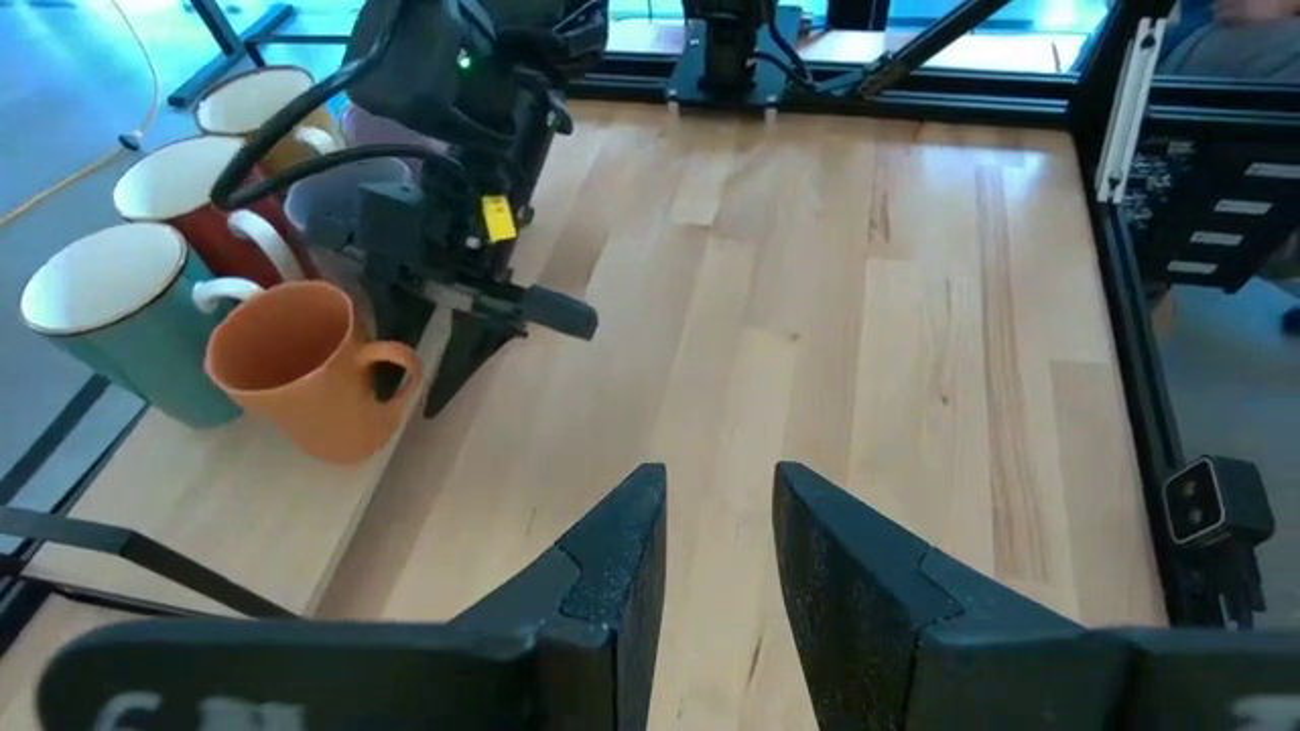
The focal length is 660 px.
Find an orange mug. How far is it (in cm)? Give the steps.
Position in the image: (295, 354)
Edges: (240, 306), (393, 433)
Size in pixels = √((393 − 240)² + (433 − 306)²) = 199 px
Real size ≈ 12.1 cm
Distance = focal length × real size / size in pixels = 660 × 12.1 / 199 = 40.1 cm
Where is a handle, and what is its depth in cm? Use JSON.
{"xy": [250, 226], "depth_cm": 44.4}
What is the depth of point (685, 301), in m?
0.570
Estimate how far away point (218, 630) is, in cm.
3.5
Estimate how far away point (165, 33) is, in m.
3.094
